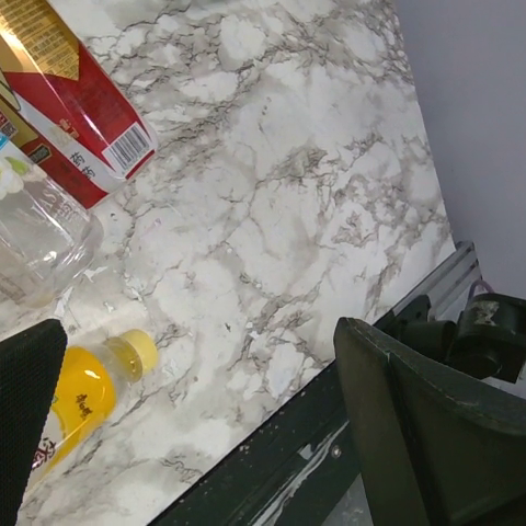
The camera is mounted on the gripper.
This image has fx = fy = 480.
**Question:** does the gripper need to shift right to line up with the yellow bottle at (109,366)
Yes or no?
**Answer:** no

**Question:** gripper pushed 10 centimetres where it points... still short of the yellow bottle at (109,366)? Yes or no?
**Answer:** no

